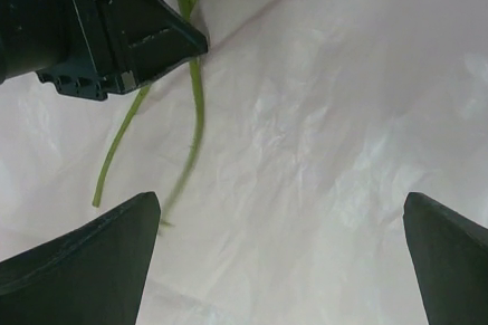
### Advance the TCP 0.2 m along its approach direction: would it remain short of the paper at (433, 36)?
no

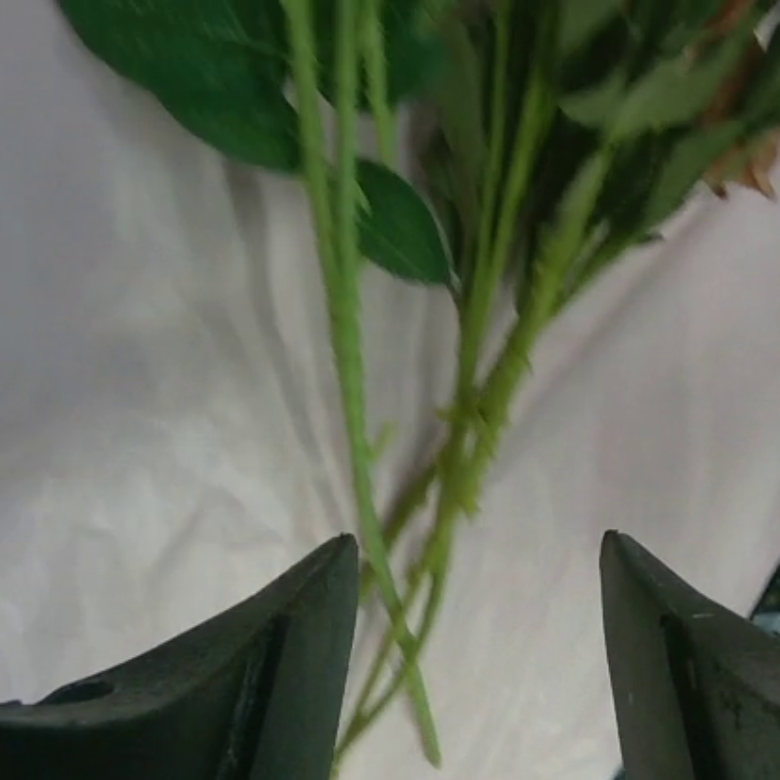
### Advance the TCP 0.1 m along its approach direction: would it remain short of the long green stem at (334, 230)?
no

